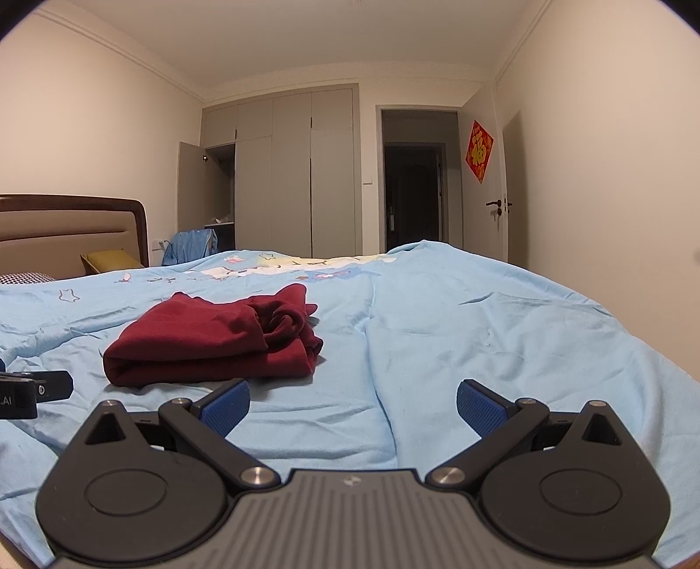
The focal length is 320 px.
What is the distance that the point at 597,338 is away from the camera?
11.95 inches

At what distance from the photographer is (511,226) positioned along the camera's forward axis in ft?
8.514

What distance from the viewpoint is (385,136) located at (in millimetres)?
3648

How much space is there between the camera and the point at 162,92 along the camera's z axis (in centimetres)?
218.2

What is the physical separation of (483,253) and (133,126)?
311.8cm

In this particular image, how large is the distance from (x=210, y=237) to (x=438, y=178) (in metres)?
2.946

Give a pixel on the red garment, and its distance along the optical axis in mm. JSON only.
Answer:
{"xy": [209, 341], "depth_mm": 264}

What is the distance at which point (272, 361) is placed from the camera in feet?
0.911

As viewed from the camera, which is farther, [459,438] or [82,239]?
[82,239]

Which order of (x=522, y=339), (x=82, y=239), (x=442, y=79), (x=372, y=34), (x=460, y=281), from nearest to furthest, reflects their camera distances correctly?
(x=522, y=339) < (x=460, y=281) < (x=82, y=239) < (x=372, y=34) < (x=442, y=79)

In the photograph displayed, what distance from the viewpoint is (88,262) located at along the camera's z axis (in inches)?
55.92

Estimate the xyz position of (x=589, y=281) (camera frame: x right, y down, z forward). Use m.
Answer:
(1.369, -0.130, 1.539)

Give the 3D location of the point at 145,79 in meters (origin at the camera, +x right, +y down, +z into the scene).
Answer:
(-1.847, -1.983, 1.901)

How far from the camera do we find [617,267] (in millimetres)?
1252

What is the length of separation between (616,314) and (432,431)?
66.57 inches

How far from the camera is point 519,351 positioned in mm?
318

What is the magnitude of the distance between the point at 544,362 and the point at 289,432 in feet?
0.823

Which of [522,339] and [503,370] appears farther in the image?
[522,339]
